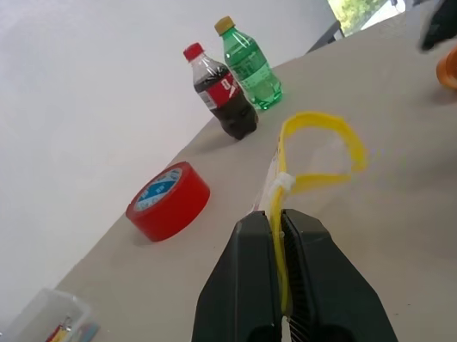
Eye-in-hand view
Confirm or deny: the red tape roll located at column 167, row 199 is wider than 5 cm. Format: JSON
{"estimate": true}

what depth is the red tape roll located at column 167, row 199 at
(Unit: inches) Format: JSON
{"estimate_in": 16.8}

